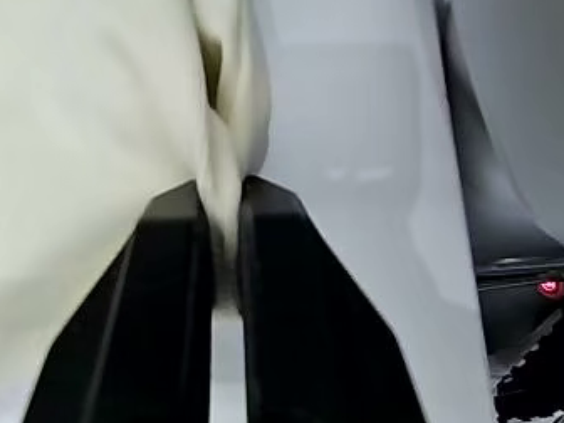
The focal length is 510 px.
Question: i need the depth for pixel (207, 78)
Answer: approx. 11.2 cm

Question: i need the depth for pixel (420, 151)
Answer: approx. 14.4 cm

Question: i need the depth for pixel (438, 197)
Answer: approx. 14.2 cm

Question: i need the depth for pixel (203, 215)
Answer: approx. 7.7 cm

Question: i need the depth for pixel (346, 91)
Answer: approx. 14.6 cm

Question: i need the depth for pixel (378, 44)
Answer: approx. 15.0 cm

